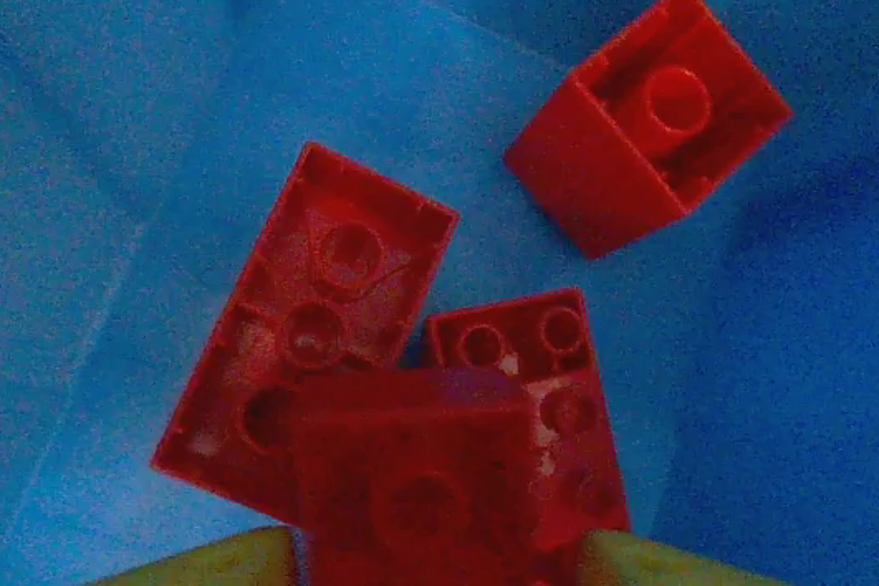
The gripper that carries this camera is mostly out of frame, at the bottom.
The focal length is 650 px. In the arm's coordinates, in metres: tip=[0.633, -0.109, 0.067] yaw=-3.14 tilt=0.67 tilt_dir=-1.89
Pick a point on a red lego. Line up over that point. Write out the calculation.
Red lego: pixel (646, 128)
Going straight down, the gripper lands at: (435, 563)
Error right in the picture ~ 0.039 m
Error up in the picture ~ 0.072 m
Picture right, in the arm's axes = (cos(yaw), sin(yaw)) = (cos(-3.14), sin(-3.14)) = (-1.000, -0.002)
Picture up, in the arm's axes = (-sin(yaw), cos(yaw)) = (0.002, -1.000)
Move = error right * picture right + error up * picture up = 0.039 * (-1.000, -0.002) + 0.072 * (0.002, -1.000) = (-0.039, -0.072) m
Target = tip + move = (0.633, -0.109) + (-0.039, -0.072) = (0.594, -0.181) m
Distance to move = sqrt((-0.039)**2 + (-0.072)**2) = 0.082 m
Lined up before moving (within 0.02 m)? 0.082 >= 0.02, so no
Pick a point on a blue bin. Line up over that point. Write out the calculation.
Blue bin: pixel (116, 95)
Going straight down, the gripper lands at: (435, 563)
Error right in the picture ~ -0.050 m
Error up in the picture ~ 0.072 m
Picture right, in the arm's axes = (cos(yaw), sin(yaw)) = (cos(-3.14), sin(-3.14)) = (-1.000, -0.002)
Picture up, in the arm's axes = (-sin(yaw), cos(yaw)) = (0.002, -1.000)
Move = error right * picture right + error up * picture up = -0.050 * (-1.000, -0.002) + 0.072 * (0.002, -1.000) = (0.050, -0.072) m
Target = tip + move = (0.633, -0.109) + (0.050, -0.072) = (0.683, -0.181) m
Distance to move = sqrt(0.050**2 + (-0.072)**2) = 0.088 m
Lined up before moving (within 0.02 m)? 0.088 >= 0.02, so no
